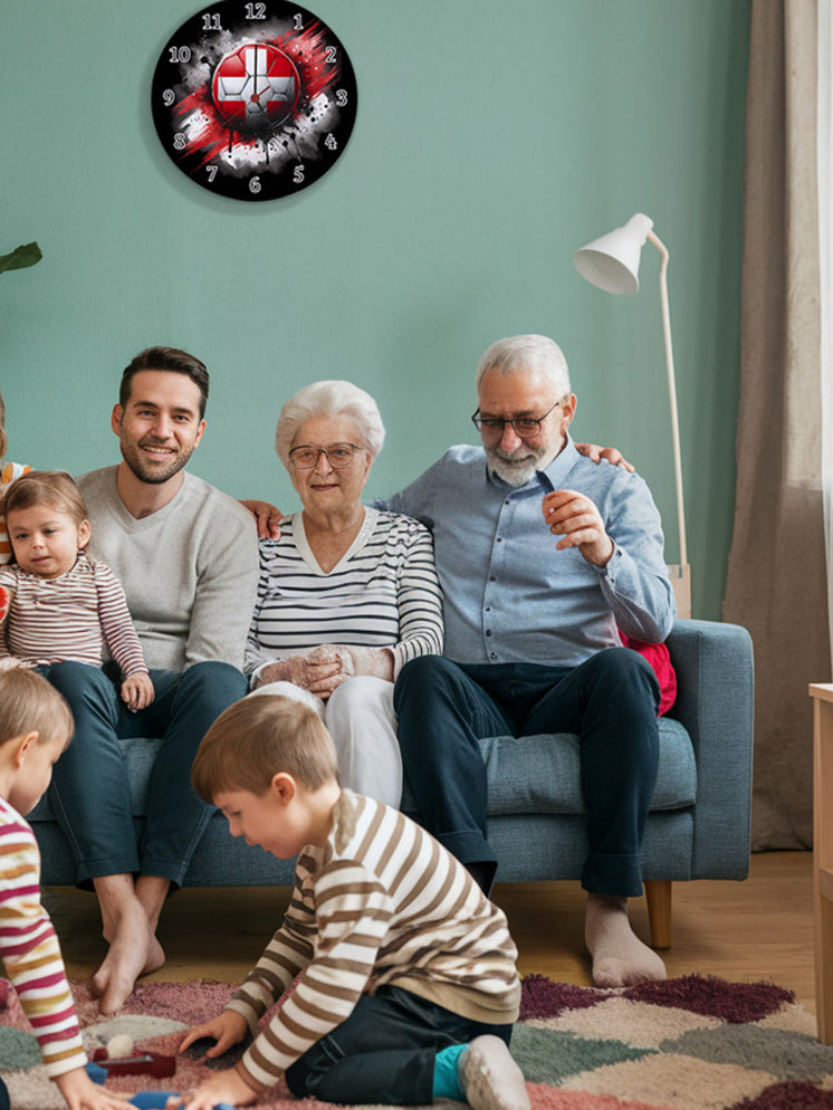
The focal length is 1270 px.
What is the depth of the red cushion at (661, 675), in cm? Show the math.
Opposite edges: (619, 630), (661, 716)
True size ≈ 17.2 cm
Size in the image = √((661 − 619)² + (716 − 630)²) = 96 px
Depth = focal length × true size ÷ size in the image = 1270 × 17.2 ÷ 96 = 227.5 cm
